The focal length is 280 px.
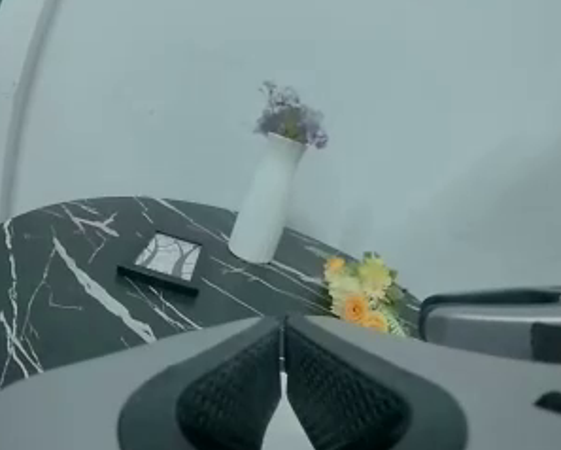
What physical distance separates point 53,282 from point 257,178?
361mm

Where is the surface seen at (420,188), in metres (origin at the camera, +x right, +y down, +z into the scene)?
(0.362, -0.089, 0.688)

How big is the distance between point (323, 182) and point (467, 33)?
0.603 m

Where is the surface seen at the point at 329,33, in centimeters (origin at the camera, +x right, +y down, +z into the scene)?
(14.1, -54.1, 68.9)

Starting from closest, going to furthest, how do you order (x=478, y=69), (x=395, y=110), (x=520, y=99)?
1. (x=520, y=99)
2. (x=478, y=69)
3. (x=395, y=110)

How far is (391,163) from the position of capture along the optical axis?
78.4 centimetres

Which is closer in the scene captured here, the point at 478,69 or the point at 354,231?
the point at 478,69

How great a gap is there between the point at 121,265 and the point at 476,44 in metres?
0.901

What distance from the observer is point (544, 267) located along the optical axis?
409 mm

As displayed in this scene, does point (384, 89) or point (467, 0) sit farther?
point (384, 89)

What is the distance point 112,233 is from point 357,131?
73.7 cm

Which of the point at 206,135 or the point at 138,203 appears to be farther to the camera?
the point at 206,135

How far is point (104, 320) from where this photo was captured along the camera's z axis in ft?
0.921

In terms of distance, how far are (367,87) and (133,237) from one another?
30.35 inches

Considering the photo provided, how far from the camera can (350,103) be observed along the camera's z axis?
80.1cm

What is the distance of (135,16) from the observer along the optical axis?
0.508 metres

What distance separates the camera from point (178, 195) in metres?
0.725

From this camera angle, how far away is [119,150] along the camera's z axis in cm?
62.4

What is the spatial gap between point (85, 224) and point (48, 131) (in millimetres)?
321

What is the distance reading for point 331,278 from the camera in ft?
1.560

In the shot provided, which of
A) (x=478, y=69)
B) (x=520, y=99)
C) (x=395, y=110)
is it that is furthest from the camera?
(x=395, y=110)

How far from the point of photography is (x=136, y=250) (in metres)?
0.420

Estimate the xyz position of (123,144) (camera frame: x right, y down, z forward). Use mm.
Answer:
(-383, -187, 622)
